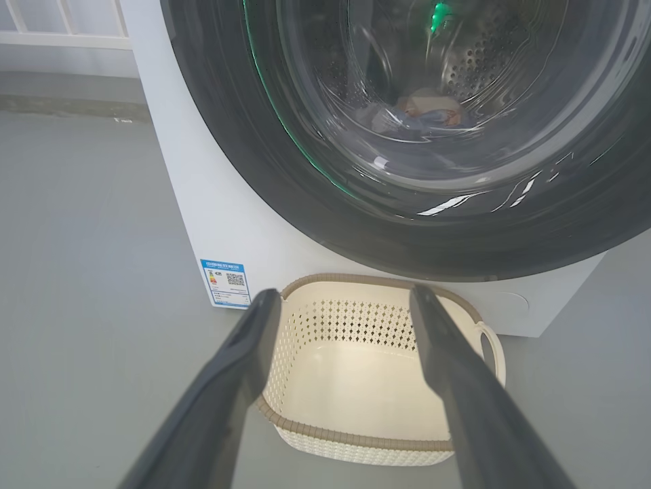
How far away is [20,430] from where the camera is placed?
445 millimetres

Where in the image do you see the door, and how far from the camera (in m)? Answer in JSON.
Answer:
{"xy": [463, 224], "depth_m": 0.354}

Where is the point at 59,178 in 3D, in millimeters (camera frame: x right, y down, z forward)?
(-625, -154, 809)

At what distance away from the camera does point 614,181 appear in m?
0.285

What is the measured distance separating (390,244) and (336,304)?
0.165 m

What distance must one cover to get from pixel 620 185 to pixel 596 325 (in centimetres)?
41.5

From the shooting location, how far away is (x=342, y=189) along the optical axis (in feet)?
1.188

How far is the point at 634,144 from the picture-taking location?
0.866ft

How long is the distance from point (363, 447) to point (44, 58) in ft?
4.398

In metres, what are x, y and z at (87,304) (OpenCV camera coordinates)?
(-0.404, 0.102, 0.590)

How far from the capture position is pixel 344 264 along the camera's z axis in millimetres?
480

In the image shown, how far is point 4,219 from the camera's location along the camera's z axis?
28.26 inches

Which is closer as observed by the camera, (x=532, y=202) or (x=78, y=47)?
(x=532, y=202)

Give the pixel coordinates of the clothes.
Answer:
(422, 111)

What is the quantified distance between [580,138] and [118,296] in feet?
2.318

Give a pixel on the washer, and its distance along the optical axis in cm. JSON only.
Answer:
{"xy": [191, 203], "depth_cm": 44.5}

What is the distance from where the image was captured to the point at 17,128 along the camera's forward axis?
3.153 ft

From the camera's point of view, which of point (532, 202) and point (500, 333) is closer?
point (532, 202)

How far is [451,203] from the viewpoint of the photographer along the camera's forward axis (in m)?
0.350

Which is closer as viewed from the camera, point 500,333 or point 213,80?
point 213,80
